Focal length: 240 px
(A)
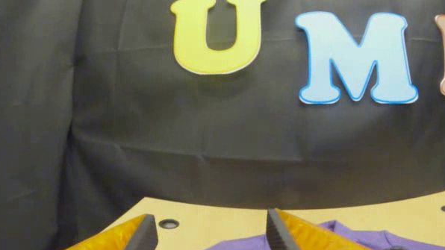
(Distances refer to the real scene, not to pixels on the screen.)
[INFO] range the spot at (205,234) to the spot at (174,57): 67.7 centimeters
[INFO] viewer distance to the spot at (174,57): 83.0 centimeters
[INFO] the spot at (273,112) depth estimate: 73.5 centimeters
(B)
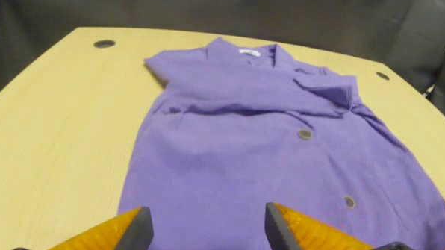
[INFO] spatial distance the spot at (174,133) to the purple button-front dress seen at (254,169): 12.1 centimeters
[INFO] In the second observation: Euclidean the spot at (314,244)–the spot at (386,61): 103.0 centimeters
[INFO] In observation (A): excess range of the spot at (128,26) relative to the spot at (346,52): 25.0 centimeters
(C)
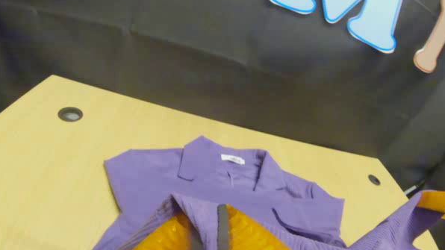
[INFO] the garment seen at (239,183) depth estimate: 47.0 centimeters
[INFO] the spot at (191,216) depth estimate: 12.4 centimeters
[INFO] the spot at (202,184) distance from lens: 43.0 centimeters
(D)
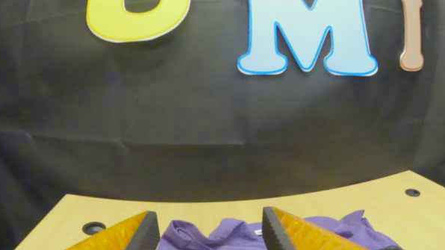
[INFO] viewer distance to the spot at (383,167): 68.1 centimeters
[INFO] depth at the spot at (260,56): 55.8 centimeters
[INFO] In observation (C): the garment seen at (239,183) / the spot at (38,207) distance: 37.9 centimeters
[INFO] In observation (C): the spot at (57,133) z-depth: 42.1 centimeters
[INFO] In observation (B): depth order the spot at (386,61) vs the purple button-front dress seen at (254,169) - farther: The spot at (386,61)
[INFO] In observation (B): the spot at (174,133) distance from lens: 32.6 centimeters
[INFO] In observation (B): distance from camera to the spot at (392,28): 70.0 centimeters
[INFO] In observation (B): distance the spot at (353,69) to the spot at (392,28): 33.6 centimeters
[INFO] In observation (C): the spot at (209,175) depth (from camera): 45.8 centimeters
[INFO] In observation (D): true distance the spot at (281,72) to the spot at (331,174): 38.3 centimeters
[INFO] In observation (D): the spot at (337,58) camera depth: 56.8 centimeters
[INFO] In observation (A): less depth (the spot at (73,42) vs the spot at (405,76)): The spot at (405,76)
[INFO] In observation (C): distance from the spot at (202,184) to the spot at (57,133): 32.6 centimeters
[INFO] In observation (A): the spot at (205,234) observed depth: 58.6 centimeters
